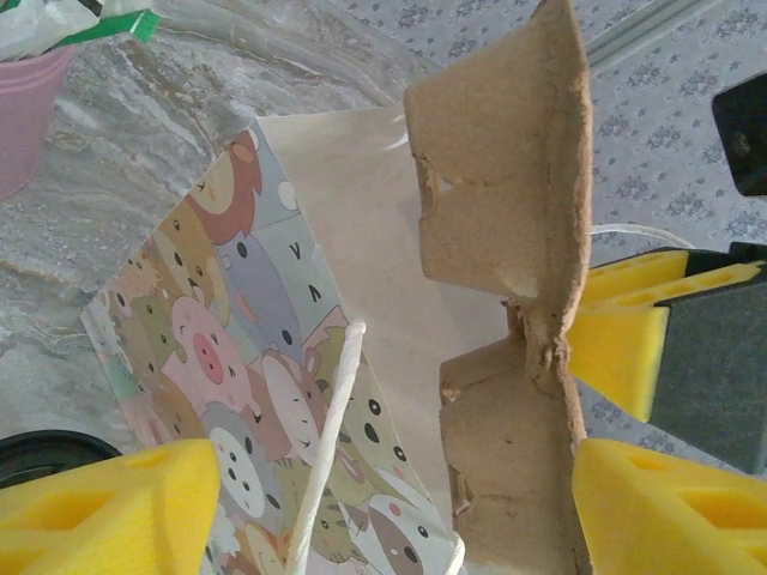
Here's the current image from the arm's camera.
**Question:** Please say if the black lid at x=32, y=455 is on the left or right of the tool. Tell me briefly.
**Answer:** Left.

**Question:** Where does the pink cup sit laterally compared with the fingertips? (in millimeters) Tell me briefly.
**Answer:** That's 177 mm to the left.

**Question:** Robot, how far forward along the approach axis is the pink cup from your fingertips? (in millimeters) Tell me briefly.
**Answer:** Around 174 mm forward.

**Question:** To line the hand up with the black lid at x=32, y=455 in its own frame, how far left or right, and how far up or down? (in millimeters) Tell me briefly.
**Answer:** Go 160 mm to the left and 84 mm down.

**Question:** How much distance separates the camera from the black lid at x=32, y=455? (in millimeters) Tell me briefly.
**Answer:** 206 mm or so.

